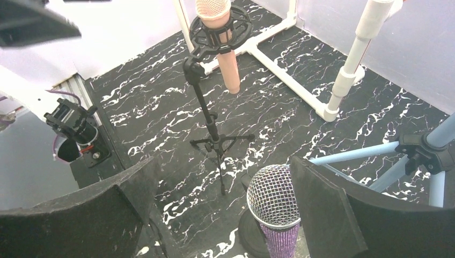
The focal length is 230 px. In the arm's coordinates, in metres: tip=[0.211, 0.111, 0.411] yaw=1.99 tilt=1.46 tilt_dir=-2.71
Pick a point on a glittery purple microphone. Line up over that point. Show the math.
Glittery purple microphone: at (270, 198)
Going straight down, the gripper lands at: (250, 245)
Gap right in the image ≈ 0.029 m
Gap up in the image ≈ -0.014 m, ignoring height (the point only appears above the landing spot because of the viewpoint)
Image right, in the arm's axes = (cos(yaw), sin(yaw)) = (cos(1.99), sin(1.99)) = (-0.407, 0.913)
Image up, in the arm's axes = (-sin(yaw), cos(yaw)) = (-0.913, -0.407)
Move = gap right × image right + gap up × image up = 0.029 × (-0.407, 0.913) + (-0.014) × (-0.913, -0.407) = (0.001, 0.032) m
New position = tip + move = (0.211, 0.111) + (0.001, 0.032) = (0.212, 0.143) m
Length of the move = √(0.001² + 0.032²) = 0.032 m
Already lined up (within 0.02 m)? 0.032 ≥ 0.02, so no
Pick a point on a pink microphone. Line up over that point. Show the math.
Pink microphone: at (211, 15)
Going straight down, the gripper lands at: (250, 245)
Gap right in the image ≈ -0.022 m
Gap up in the image ≈ 0.241 m
Image right, in the arm's axes = (cos(yaw), sin(yaw)) = (cos(1.99), sin(1.99)) = (-0.407, 0.913)
Image up, in the arm's axes = (-sin(yaw), cos(yaw)) = (-0.913, -0.407)
Move = gap right × image right + gap up × image up = -0.022 × (-0.407, 0.913) + 0.241 × (-0.913, -0.407) = (-0.211, -0.118) m
New position = tip + move = (0.211, 0.111) + (-0.211, -0.118) = (0.000, -0.007) m
Length of the move = √((-0.211)² + (-0.118)²) = 0.242 m
Already lined up (within 0.02 m)? 0.242 ≥ 0.02, so no
